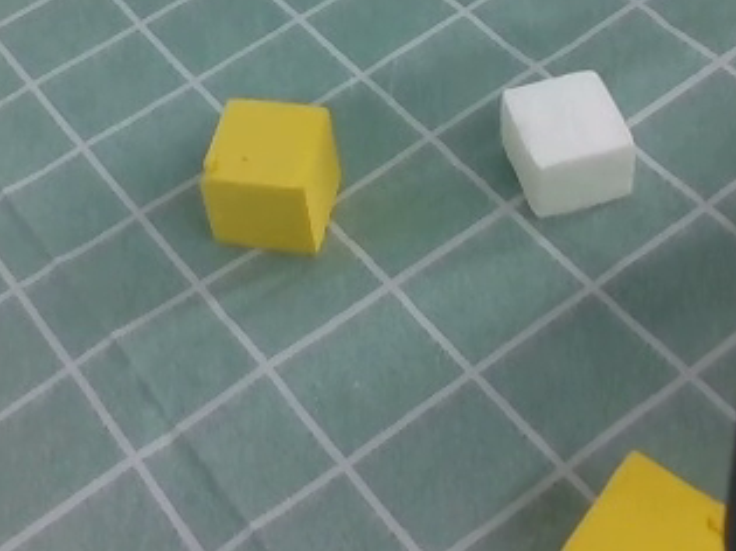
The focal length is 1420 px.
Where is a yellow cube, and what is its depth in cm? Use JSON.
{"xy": [269, 183], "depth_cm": 45.2}
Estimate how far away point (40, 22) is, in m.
0.579
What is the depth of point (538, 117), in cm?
46.2
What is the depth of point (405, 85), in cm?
52.5
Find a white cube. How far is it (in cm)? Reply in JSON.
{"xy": [571, 150], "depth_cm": 45.2}
